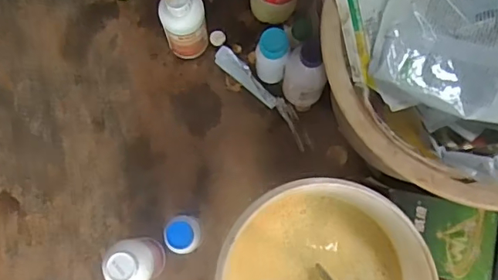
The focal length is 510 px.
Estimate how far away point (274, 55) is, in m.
1.04
